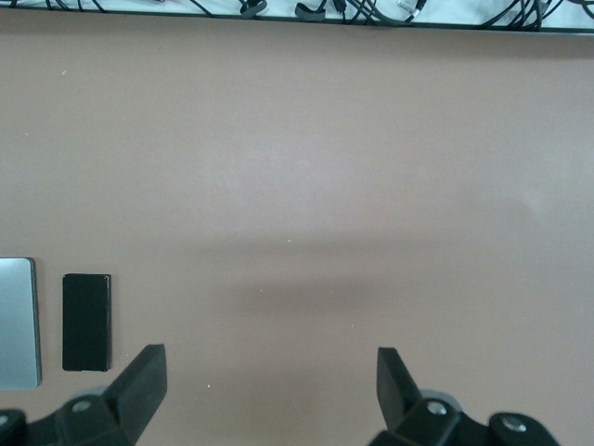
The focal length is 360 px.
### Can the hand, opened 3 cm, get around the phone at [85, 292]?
No

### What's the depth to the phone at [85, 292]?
56.9 cm

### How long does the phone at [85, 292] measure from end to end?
15.7 cm

